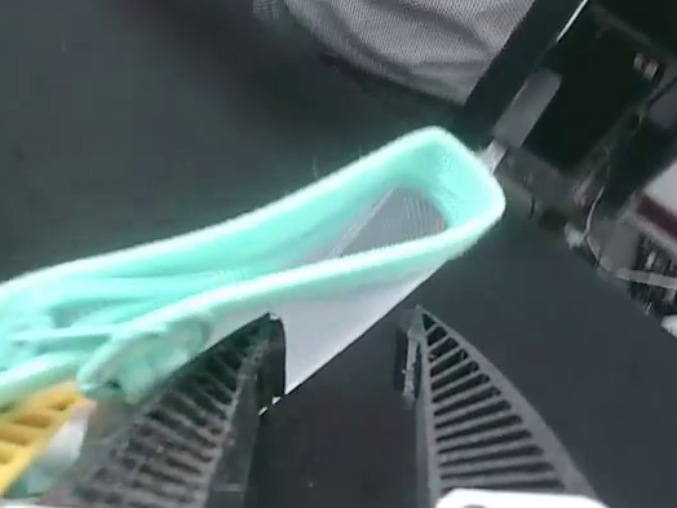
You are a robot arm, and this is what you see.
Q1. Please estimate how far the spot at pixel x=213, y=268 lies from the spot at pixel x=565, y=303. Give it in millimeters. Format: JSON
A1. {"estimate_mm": 362}

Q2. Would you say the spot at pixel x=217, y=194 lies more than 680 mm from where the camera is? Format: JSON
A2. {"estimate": false}

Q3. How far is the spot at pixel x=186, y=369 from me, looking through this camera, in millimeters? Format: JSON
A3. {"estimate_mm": 111}

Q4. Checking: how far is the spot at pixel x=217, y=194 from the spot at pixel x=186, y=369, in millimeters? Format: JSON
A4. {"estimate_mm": 297}

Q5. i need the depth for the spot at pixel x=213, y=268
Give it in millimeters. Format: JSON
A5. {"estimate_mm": 130}

